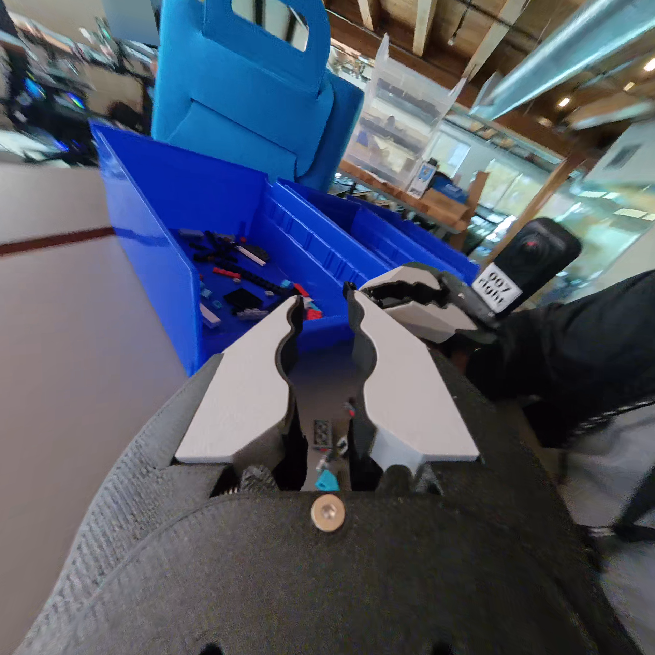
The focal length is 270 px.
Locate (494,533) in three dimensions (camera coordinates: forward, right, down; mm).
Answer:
(48, 29, 36)

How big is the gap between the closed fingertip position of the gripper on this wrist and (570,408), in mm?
355

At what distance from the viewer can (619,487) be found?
9.41 inches

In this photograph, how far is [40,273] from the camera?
0.765 feet

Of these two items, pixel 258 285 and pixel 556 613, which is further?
pixel 258 285

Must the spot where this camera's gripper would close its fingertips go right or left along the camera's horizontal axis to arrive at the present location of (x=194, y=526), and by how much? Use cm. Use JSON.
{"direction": "left", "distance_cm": 2.4}

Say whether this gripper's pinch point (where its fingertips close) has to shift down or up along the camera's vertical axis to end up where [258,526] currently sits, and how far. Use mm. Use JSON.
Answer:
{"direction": "down", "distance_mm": 51}

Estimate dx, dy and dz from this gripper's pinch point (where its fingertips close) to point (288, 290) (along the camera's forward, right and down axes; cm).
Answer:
(21.7, -5.2, -3.4)

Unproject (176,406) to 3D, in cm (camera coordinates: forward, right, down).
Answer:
(7.6, -4.1, 2.2)

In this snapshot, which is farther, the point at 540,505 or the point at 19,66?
the point at 19,66

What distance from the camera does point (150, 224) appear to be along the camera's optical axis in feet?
0.632

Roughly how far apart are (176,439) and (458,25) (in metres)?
7.221

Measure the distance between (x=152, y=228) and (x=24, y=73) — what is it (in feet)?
8.226

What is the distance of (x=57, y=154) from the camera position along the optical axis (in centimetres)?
188.6

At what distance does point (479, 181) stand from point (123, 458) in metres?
1.935

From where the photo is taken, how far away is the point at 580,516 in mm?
263

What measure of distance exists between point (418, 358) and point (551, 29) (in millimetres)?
5757

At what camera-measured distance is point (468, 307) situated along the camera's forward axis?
0.235m

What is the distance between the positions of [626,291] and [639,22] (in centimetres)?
331.5

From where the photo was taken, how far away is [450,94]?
1.324m

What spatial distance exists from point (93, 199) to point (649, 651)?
0.674 metres

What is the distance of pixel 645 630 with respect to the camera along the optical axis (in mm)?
190

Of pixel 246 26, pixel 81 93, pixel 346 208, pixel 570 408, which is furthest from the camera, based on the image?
pixel 81 93

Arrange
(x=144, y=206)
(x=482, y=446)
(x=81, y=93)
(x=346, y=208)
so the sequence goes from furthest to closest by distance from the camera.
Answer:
(x=81, y=93) → (x=346, y=208) → (x=144, y=206) → (x=482, y=446)

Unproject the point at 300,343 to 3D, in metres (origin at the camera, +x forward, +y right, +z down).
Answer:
(0.245, -0.024, 0.014)

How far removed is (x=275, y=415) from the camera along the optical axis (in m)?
0.073

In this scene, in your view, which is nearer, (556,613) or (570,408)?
(556,613)
